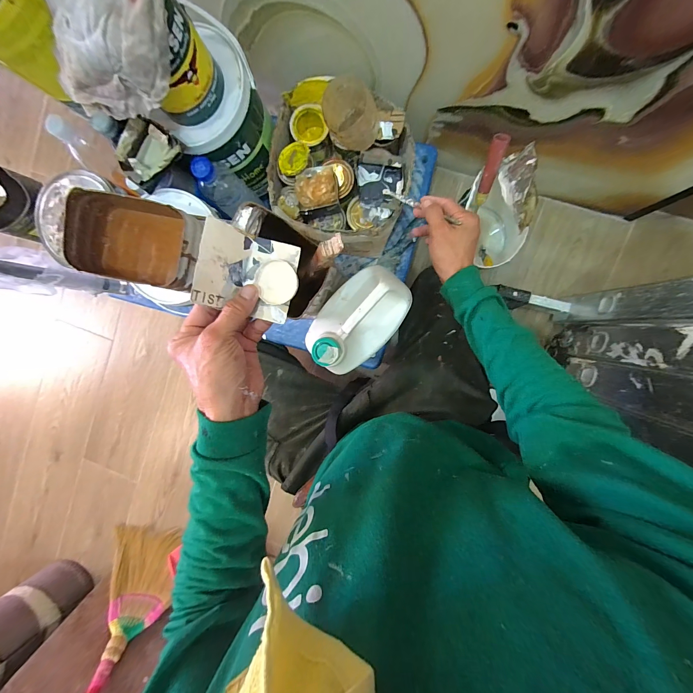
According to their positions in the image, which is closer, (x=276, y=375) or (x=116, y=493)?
(x=276, y=375)

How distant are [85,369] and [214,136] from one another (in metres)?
0.866

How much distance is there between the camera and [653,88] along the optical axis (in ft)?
1.280

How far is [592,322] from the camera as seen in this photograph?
57.0 cm

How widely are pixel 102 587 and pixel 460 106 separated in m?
1.411

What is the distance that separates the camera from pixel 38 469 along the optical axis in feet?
2.920

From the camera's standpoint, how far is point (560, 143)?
52.9 cm

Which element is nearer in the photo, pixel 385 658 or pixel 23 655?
pixel 385 658

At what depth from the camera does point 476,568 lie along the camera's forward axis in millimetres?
208

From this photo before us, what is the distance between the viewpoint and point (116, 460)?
89.3cm

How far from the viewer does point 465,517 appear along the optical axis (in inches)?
10.29

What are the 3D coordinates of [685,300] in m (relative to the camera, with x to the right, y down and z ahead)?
(0.444, -0.060, 0.392)

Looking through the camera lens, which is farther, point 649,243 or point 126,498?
point 126,498

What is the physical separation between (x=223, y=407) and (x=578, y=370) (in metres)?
0.634

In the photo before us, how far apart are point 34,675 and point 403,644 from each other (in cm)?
101.9

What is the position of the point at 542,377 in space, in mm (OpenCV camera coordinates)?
(228, 36, 348)

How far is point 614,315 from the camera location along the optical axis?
51.8 cm

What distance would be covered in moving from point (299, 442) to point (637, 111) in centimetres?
71.7

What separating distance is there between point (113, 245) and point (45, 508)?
3.193ft

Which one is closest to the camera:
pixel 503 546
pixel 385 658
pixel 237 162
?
pixel 385 658

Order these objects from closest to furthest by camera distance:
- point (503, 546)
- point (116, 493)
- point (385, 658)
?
point (385, 658) < point (503, 546) < point (116, 493)

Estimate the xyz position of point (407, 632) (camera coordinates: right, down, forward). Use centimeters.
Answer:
(3.6, 16.8, 17.6)

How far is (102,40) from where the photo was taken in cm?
29.9
